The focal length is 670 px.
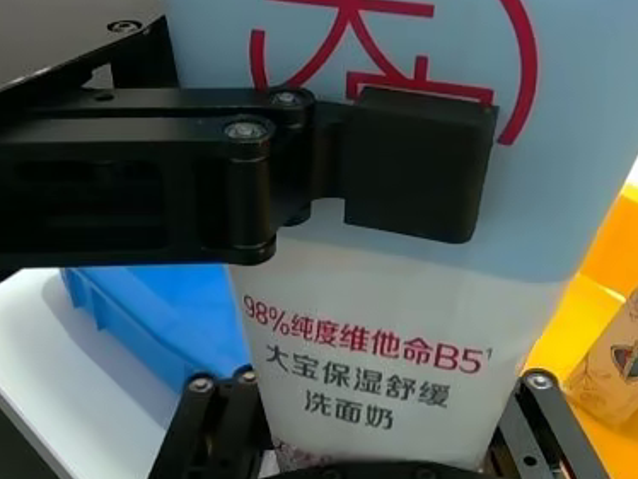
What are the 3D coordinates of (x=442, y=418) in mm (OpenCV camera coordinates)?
(23, 33, 122)

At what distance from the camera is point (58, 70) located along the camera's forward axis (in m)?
0.084

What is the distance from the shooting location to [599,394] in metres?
0.323

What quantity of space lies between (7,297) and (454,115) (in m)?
0.360

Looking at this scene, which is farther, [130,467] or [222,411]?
[130,467]

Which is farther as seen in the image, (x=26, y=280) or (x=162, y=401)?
(x=26, y=280)

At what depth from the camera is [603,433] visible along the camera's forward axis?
12.76 inches

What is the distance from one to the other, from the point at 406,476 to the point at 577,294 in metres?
0.308

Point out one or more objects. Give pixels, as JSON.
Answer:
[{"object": "red logo", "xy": [393, 7]}]

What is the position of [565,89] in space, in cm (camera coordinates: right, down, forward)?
(3.3, -2.0, 9.0)

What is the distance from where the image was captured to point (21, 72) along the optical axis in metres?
0.081

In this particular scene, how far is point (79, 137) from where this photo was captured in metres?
0.076

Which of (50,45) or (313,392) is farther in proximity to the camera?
(313,392)

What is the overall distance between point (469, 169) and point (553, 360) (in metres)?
0.297

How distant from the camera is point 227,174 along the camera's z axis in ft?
0.296

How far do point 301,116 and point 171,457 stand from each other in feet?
0.272

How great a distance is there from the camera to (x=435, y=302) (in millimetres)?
109

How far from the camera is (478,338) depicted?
0.113m
